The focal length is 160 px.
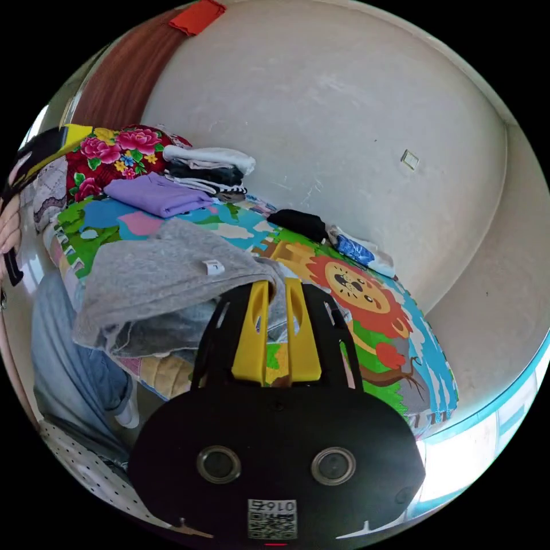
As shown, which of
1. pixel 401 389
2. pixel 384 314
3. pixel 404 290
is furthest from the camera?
pixel 404 290

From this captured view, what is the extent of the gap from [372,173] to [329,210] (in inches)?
14.65

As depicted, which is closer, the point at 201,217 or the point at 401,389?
the point at 401,389

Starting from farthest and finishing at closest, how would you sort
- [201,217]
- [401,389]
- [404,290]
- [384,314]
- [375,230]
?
[375,230], [404,290], [201,217], [384,314], [401,389]

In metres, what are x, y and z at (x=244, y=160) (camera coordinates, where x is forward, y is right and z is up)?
(0.600, -0.148, 0.528)

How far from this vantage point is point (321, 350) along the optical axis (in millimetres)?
67

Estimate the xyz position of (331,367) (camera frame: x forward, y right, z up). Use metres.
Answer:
(0.060, 0.023, -0.037)

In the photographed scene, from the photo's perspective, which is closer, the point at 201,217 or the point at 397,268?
the point at 201,217

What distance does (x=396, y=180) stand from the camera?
29.09 inches

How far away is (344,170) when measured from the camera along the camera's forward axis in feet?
2.61

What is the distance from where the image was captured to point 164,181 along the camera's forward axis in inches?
21.18

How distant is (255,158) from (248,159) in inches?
11.86

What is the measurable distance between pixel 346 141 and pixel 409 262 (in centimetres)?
97.1

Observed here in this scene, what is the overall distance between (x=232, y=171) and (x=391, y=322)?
83.5 cm

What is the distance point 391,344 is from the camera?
1.024 ft

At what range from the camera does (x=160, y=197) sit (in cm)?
40.4

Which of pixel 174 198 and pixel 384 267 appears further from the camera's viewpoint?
pixel 384 267

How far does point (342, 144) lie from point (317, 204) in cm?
41.5

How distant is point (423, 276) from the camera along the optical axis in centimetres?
104.4

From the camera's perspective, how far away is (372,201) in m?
0.86

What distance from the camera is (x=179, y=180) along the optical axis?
0.57 m

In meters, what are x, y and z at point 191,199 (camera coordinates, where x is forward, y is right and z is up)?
(0.495, -0.309, 0.285)

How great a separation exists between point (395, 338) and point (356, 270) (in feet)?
1.17
